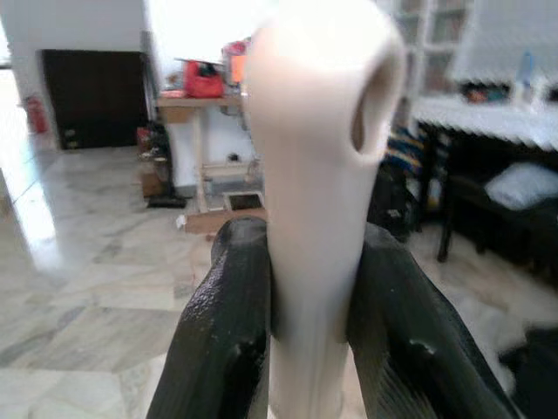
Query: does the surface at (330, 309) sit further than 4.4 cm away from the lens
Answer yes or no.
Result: Yes.
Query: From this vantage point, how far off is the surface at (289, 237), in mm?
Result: Roughly 68 mm.
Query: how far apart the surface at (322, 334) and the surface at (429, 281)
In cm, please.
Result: Roughly 2.7 cm.
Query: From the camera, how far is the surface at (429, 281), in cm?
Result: Roughly 7.0 cm.
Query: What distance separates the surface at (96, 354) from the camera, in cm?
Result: Roughly 112.8 cm.
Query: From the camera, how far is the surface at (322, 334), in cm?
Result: Roughly 8.1 cm.
